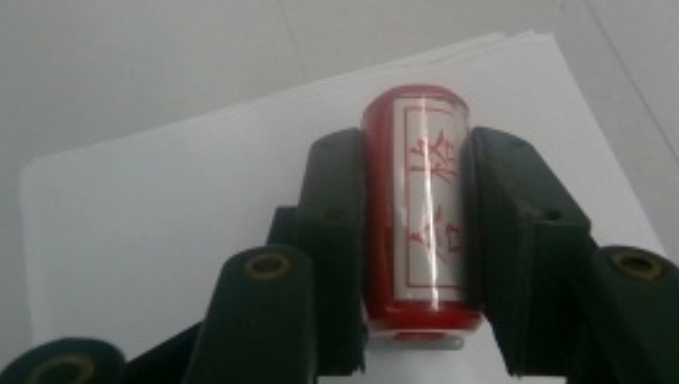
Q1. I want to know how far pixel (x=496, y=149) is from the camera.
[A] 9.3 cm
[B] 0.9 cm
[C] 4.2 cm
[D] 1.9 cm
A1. [A]

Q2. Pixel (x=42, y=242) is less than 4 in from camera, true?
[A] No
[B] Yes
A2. [A]

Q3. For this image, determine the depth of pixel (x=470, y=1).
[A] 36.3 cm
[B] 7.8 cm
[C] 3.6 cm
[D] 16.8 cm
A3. [D]

